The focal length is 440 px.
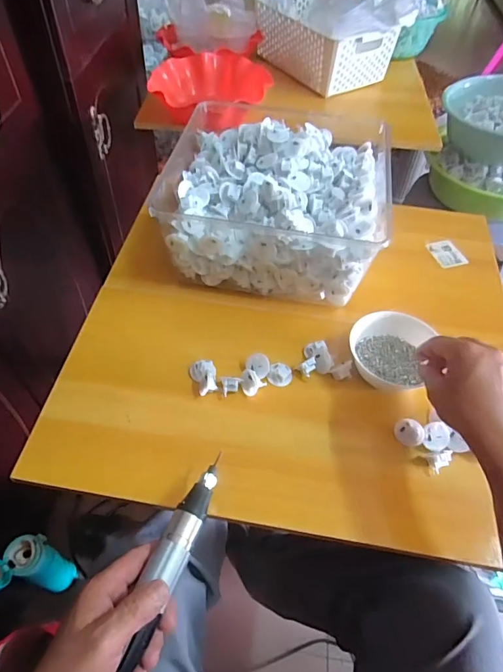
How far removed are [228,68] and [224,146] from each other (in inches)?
11.95

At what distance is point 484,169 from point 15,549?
1.189 metres

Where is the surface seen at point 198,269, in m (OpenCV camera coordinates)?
(-0.076, -0.093, 0.623)

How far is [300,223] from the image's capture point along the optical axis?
545 mm

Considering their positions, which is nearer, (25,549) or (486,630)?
(486,630)

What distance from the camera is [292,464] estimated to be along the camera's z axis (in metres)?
0.496

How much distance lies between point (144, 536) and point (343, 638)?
0.276 metres

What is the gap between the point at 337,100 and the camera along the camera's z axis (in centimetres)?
97.0

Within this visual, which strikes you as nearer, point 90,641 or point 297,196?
point 90,641

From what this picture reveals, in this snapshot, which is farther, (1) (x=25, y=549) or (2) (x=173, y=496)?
(1) (x=25, y=549)

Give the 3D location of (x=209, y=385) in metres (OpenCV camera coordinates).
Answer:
(-0.052, 0.061, 0.531)

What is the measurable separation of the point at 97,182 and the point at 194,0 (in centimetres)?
39.6

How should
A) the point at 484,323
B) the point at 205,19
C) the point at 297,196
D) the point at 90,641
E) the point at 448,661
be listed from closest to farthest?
1. the point at 90,641
2. the point at 448,661
3. the point at 297,196
4. the point at 484,323
5. the point at 205,19

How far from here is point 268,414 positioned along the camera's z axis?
0.536 meters

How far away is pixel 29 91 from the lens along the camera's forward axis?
61.7 centimetres

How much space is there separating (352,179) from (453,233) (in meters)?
0.214

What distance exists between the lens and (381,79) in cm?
96.6

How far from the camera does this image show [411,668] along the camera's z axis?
454mm

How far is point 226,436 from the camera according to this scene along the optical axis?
1.686ft

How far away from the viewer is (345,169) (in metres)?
0.657

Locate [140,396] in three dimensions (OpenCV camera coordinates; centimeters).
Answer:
(-13.9, 7.7, 53.9)

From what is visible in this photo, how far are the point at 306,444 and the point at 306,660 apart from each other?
547 mm

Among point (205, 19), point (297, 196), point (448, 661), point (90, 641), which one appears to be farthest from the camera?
point (205, 19)
